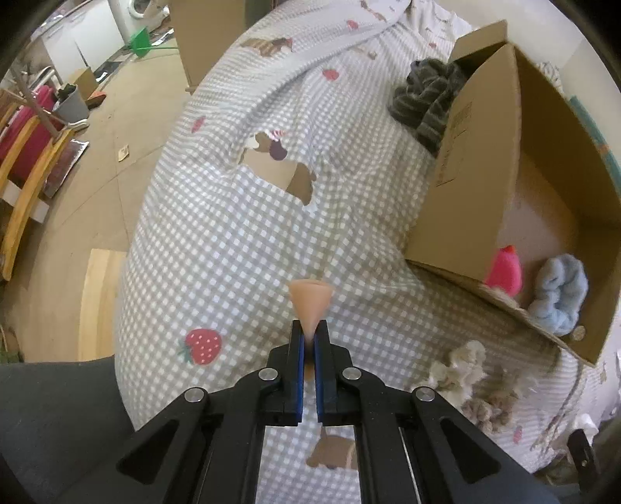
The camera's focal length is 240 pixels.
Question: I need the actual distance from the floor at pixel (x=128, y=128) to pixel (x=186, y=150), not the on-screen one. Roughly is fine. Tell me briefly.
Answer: Just about 42in.

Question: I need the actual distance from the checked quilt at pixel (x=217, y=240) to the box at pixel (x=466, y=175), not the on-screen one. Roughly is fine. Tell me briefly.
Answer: Just about 7in.

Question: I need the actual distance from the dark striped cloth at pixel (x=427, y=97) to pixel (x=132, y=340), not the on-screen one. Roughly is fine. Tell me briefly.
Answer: Just about 13in.

